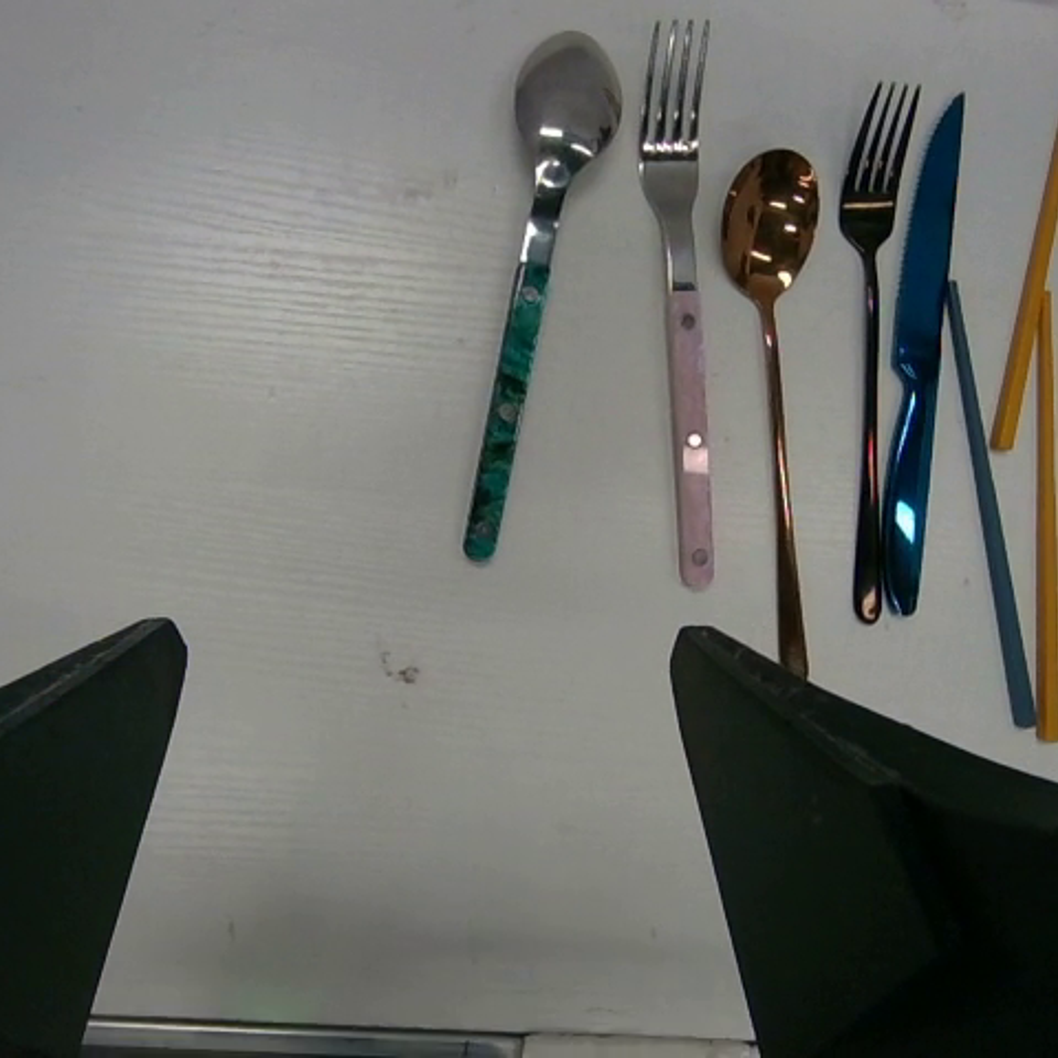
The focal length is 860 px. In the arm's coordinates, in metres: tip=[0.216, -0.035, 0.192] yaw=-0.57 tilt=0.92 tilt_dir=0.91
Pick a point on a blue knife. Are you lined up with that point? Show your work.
Blue knife: at (922, 375)
Spot straight below the gripper: (388, 601)
Offset right in the picture ≈ 0.216 m
Offset up in the picture ≈ 0.091 m
Picture right, in the arm's axes = (cos(yaw), sin(yaw)) = (cos(-0.57), sin(-0.57)) = (0.842, -0.540)
Picture up, in the arm's axes = (-sin(yaw), cos(yaw)) = (0.540, 0.842)
Move = offset right · picture right + offset up · picture up = 0.216 · (0.842, -0.540) + 0.091 · (0.540, 0.842) = (0.231, -0.040) m
Goal = tip + move = (0.216, -0.035) + (0.231, -0.040) = (0.447, -0.075) m
Length of the move = √(0.231² + (-0.040)²) = 0.234 m
Lined up (within 0.02 m)? 0.234 ≥ 0.02, so no
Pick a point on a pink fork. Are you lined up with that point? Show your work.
Pink fork: at (688, 375)
Spot straight below the gripper: (388, 601)
Offset right in the picture ≈ 0.116 m
Offset up in the picture ≈ 0.088 m
Picture right, in the arm's axes = (cos(yaw), sin(yaw)) = (cos(-0.57), sin(-0.57)) = (0.842, -0.540)
Picture up, in the arm's axes = (-sin(yaw), cos(yaw)) = (0.540, 0.842)
Move = offset right · picture right + offset up · picture up = 0.116 · (0.842, -0.540) + 0.088 · (0.540, 0.842) = (0.145, 0.011) m
Goal = tip + move = (0.216, -0.035) + (0.145, 0.011) = (0.361, -0.024) m
Length of the move = √(0.145² + 0.011²) = 0.145 m
Lined up (within 0.02 m)? 0.145 ≥ 0.02, so no
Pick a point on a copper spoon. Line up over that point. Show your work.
Copper spoon: at (770, 228)
Spot straight below the gripper: (388, 601)
Offset right in the picture ≈ 0.142 m
Offset up in the picture ≈ 0.141 m
Picture right, in the arm's axes = (cos(yaw), sin(yaw)) = (cos(-0.57), sin(-0.57)) = (0.842, -0.540)
Picture up, in the arm's axes = (-sin(yaw), cos(yaw)) = (0.540, 0.842)
Move = offset right · picture right + offset up · picture up = 0.142 · (0.842, -0.540) + 0.141 · (0.540, 0.842) = (0.196, 0.042) m
Goal = tip + move = (0.216, -0.035) + (0.196, 0.042) = (0.412, 0.007) m
Length of the move = √(0.196² + 0.042²) = 0.200 m
Lined up before the move (within 0.02 m)? 0.200 ≥ 0.02, so no
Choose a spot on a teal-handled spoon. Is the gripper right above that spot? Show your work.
Teal-handled spoon: at (523, 353)
Spot straight below the gripper: (388, 601)
Offset right in the picture ≈ 0.050 m
Offset up in the picture ≈ 0.094 m
Picture right, in the arm's axes = (cos(yaw), sin(yaw)) = (cos(-0.57), sin(-0.57)) = (0.842, -0.540)
Picture up, in the arm's axes = (-sin(yaw), cos(yaw)) = (0.540, 0.842)
Move = offset right · picture right + offset up · picture up = 0.050 · (0.842, -0.540) + 0.094 · (0.540, 0.842) = (0.093, 0.052) m
Goal = tip + move = (0.216, -0.035) + (0.093, 0.052) = (0.309, 0.017) m
Length of the move = √(0.093² + 0.052²) = 0.107 m
Lined up (within 0.02 m)? 0.107 ≥ 0.02, so no
